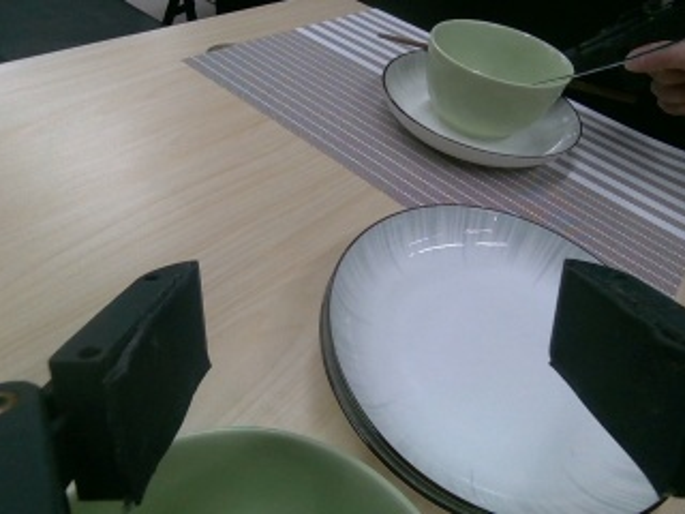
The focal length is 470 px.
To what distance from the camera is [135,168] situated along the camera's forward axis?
1.068ft

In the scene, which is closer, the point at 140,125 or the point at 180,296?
the point at 180,296

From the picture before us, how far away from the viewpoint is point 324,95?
1.430 feet

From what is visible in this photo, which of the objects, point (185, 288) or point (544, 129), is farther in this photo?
point (544, 129)

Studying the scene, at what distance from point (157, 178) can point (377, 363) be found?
203 mm

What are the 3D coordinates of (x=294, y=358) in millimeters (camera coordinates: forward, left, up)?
(244, 26, -54)

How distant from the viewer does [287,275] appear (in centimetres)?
28.2

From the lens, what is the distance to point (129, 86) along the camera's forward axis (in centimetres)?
39.5

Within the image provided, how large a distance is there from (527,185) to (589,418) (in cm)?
21.1

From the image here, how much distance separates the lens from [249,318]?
257mm

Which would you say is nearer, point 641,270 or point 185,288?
point 185,288

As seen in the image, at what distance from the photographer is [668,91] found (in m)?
0.401

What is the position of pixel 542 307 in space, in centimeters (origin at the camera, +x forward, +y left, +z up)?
(27.6, -11.8, -3.0)

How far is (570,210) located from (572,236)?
32 mm

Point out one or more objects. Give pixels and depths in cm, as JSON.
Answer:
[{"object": "empty white plate", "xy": [480, 354], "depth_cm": 25.0}]

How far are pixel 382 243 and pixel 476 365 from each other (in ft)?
0.272

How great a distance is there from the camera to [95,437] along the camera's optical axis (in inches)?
2.42

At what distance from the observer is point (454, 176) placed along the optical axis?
0.379m
